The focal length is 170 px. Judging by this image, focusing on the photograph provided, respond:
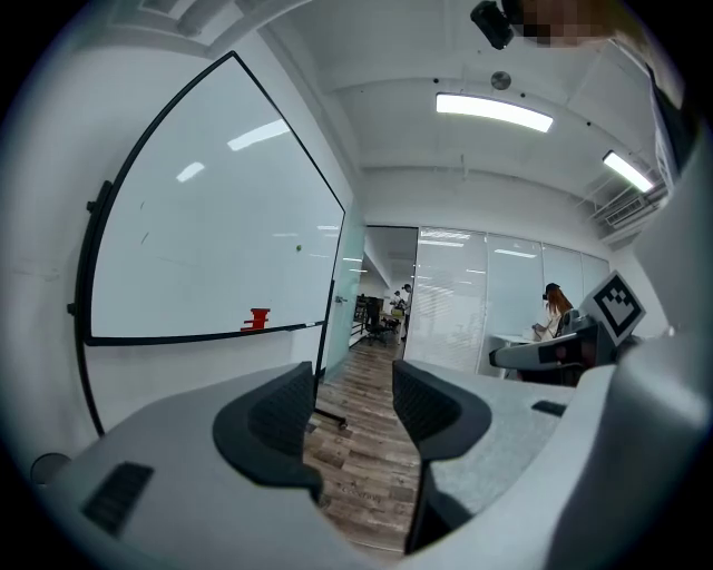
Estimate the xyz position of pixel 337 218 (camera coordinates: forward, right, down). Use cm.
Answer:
(118.9, -13.2, -46.2)

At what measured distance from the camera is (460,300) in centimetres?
225.9

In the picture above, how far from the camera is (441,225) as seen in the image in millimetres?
2463

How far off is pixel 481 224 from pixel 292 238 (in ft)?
9.461

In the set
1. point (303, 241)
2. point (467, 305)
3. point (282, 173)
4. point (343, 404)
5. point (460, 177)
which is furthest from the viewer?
point (460, 177)

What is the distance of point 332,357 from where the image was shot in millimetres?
1951

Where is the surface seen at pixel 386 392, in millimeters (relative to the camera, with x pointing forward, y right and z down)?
(1756, 366, 1311)

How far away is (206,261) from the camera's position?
15.37 inches

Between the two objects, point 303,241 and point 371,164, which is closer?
point 303,241

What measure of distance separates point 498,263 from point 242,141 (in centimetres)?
314.5

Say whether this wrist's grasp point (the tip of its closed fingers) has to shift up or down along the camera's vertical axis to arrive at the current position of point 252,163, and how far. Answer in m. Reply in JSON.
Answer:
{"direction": "up", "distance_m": 0.470}

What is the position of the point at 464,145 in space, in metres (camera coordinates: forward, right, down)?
(1.849, 1.639, -2.054)

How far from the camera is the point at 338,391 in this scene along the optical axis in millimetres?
1648

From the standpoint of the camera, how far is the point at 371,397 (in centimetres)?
160.3

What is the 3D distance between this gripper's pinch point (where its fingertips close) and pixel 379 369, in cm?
273.4

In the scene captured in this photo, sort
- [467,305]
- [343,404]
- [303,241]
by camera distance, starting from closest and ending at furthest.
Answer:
[303,241] → [343,404] → [467,305]

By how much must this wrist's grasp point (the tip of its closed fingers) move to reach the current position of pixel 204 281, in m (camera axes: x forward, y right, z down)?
(0.280, -0.441, -0.054)

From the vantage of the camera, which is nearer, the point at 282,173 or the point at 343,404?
the point at 282,173

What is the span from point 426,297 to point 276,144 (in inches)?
97.16

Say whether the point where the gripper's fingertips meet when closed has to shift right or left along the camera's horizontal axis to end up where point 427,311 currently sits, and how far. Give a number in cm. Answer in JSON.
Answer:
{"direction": "right", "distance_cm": 107.2}

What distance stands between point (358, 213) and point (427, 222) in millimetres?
1140

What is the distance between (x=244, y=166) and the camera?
17.38 inches

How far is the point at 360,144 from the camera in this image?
2.299 m

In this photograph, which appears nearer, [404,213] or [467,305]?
[467,305]

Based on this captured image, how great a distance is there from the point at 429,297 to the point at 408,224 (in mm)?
1234

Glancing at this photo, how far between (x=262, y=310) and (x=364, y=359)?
2653 mm

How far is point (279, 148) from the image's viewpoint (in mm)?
558
